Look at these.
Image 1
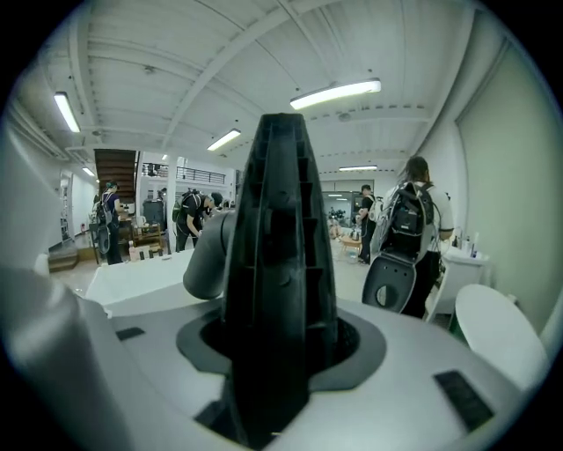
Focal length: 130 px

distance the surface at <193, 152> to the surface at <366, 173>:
600 centimeters
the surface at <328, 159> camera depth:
415 centimeters
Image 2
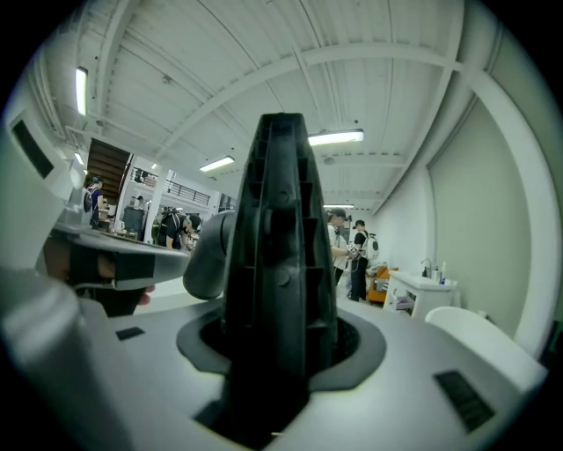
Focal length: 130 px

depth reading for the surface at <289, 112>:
158 centimeters
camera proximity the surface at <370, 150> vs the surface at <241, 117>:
the surface at <241, 117>
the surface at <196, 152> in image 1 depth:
333 centimeters
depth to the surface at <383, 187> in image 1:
412 centimeters
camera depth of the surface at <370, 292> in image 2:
209 centimeters
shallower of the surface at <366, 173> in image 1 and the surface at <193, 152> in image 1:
the surface at <193, 152> in image 1
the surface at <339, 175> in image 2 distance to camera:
323 centimeters
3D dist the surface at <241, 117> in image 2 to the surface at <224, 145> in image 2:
93 centimeters
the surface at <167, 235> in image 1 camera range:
303 centimeters
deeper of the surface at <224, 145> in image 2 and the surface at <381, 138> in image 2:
the surface at <224, 145> in image 2
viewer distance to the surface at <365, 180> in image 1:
439 centimeters
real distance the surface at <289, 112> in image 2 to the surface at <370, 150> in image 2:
163 centimeters
